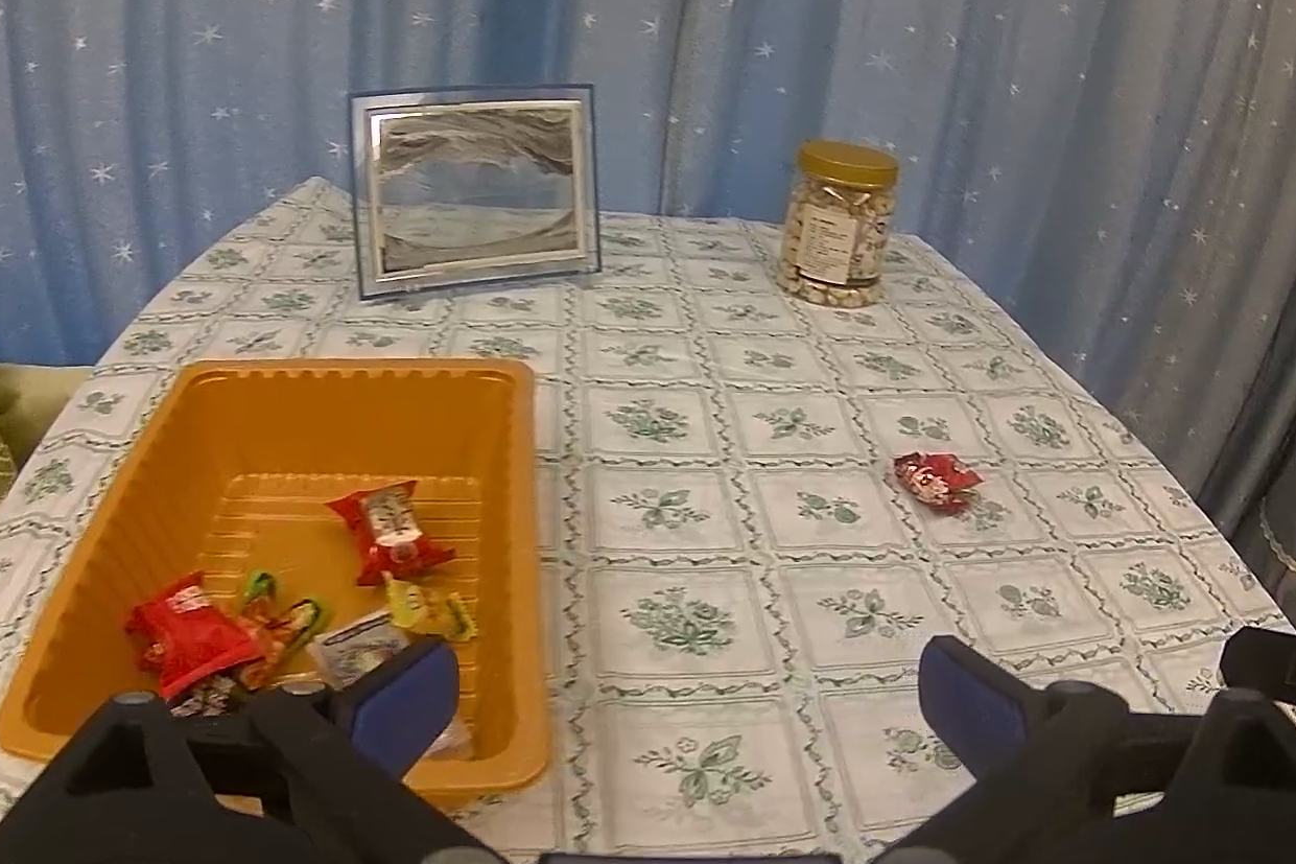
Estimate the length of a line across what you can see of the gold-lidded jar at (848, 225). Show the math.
Physical span ~ 9.5 cm
Edges: (786, 216), (887, 231)
Span in the image = sqrt((887 - 786)**2 + (231 - 216)**2) = 102 px
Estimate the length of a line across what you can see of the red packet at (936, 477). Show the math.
Physical span ~ 5.3 cm
Edges: (902, 455), (969, 500)
Span in the image = sqrt((969 - 902)**2 + (500 - 455)**2) = 81 px
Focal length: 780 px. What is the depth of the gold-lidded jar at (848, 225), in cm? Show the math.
Depth = focal length * physical span / span in the image = 780 * 9.5 / 102 = 72.6 cm
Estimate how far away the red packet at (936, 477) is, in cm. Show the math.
Depth = focal length * physical span / span in the image = 780 * 5.3 / 81 = 51.0 cm
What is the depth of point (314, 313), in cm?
59.0
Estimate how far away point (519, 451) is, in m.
0.369
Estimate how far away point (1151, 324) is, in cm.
121.4
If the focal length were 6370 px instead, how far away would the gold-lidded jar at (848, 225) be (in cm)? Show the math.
Depth = focal length * physical span / span in the image = 6370 * 9.5 / 102 = 593.3 cm
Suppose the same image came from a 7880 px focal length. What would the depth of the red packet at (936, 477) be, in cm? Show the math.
Depth = focal length * physical span / span in the image = 7880 * 5.3 / 81 = 515.6 cm
